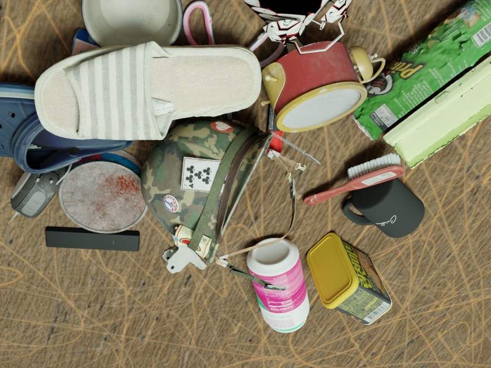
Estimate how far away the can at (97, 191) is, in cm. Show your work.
Opposite edges: (58, 194), (142, 194)
Real span across the line of sight ≈ 12.7 cm
Apparent span = 142 - 58 = 84 px
Focal length ≈ 510 px
Depth = focal length · real span / apparent span = 510 · 12.7 / 84 = 77.1 cm
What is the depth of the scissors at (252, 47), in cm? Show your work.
Opposite edges: (183, 15), (273, 61)
Real span across the line of sight ≈ 13.5 cm
Apparent span = √((273 - 183)² + (61 - 15)²) = 101 px
Depth = focal length · real span / apparent span = 510 · 13.5 / 101 = 68.2 cm
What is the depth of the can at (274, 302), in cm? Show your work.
Opposite edges: (269, 244), (294, 331)
Real span across the line of sight ≈ 15.7 cm
Apparent span = √((294 - 269)² + (331 - 244)²) = 91 px
Depth = focal length · real span / apparent span = 510 · 15.7 / 91 = 88.0 cm
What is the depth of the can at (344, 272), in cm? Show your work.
Opposite edges: (323, 236), (369, 324)
Real span across the line of sight ≈ 16.9 cm
Apparent span = √((369 - 323)² + (324 - 236)²) = 99 px
Depth = focal length · real span / apparent span = 510 · 16.9 / 99 = 87.1 cm
